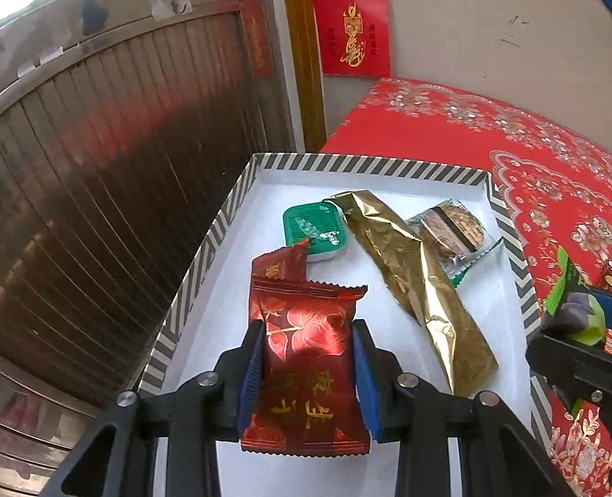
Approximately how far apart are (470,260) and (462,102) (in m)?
0.442

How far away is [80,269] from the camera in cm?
25.5

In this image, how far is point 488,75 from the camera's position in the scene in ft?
1.431

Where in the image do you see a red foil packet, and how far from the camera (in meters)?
(304, 358), 0.099 meters

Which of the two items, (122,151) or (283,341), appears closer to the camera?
(283,341)

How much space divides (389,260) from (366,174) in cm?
9.7

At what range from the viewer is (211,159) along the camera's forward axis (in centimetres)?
44.4

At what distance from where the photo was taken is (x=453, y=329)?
0.128 metres

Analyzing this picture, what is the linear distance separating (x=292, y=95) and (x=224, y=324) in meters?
0.584

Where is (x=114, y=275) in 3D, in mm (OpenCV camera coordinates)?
(-259, 34, 309)

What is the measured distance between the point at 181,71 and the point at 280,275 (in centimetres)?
35.8

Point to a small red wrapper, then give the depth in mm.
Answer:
(280, 263), 168 mm

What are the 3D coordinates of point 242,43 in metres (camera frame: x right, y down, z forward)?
(-0.118, -0.384, 0.403)

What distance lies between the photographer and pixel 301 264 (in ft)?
0.565

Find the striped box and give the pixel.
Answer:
[201, 271]

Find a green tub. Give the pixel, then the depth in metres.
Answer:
(314,228), 0.202 metres

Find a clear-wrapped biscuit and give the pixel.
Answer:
(453,231)

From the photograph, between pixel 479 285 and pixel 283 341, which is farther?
pixel 479 285

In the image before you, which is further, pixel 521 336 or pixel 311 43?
pixel 311 43

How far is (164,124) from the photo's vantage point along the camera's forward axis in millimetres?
327

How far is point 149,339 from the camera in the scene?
388 millimetres

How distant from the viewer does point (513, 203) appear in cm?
23.3

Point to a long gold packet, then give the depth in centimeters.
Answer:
[417,286], 15.1 centimeters
